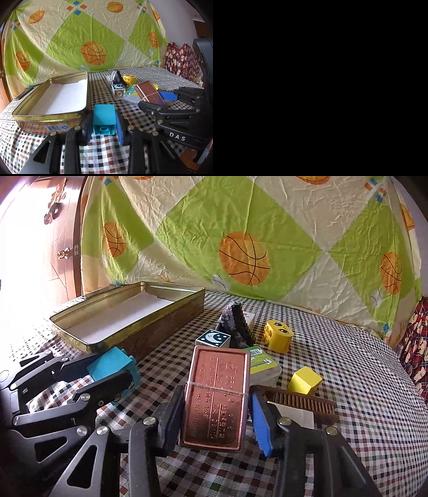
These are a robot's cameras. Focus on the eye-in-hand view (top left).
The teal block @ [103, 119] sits 10.2 cm from the camera.
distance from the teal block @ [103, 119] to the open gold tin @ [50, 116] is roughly 7.7 cm
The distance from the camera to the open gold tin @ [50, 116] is 9.5 cm.
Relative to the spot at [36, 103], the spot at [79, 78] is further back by 15.8 cm.
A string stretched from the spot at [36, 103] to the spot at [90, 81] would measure 25.6 cm.
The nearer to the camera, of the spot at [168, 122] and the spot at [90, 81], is the spot at [168, 122].
